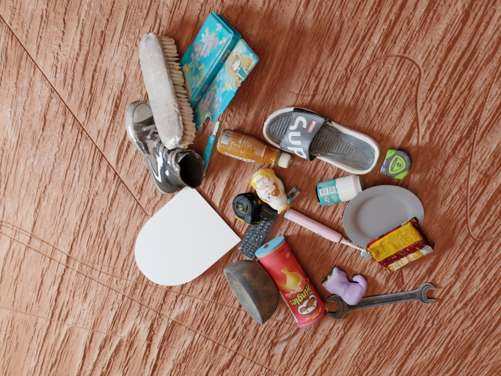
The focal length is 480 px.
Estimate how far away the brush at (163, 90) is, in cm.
104.6
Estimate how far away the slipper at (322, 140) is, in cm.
104.6
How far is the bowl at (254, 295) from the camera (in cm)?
116.4
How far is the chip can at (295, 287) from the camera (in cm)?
116.0
